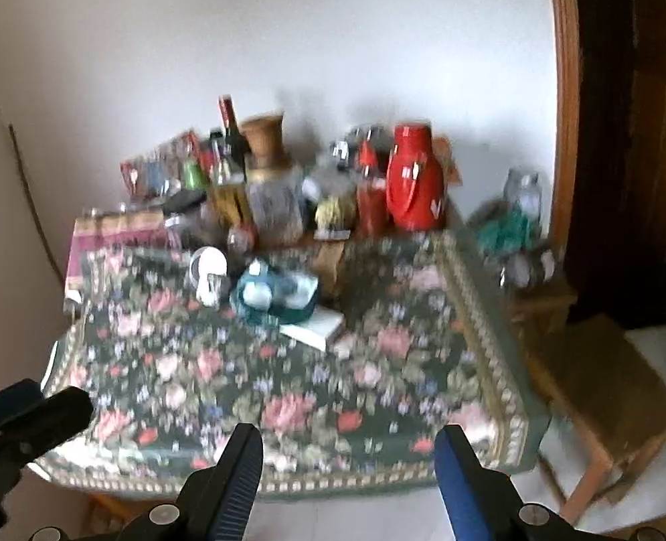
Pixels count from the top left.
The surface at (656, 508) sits 753 millimeters from the camera.
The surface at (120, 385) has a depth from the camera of 541 millimeters.
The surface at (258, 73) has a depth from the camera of 902 millimeters.
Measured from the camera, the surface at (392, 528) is 929 millimeters away.
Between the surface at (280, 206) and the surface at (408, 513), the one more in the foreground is the surface at (280, 206).
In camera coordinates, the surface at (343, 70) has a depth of 898 millimeters.
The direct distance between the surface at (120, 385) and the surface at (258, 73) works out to 746 millimeters.
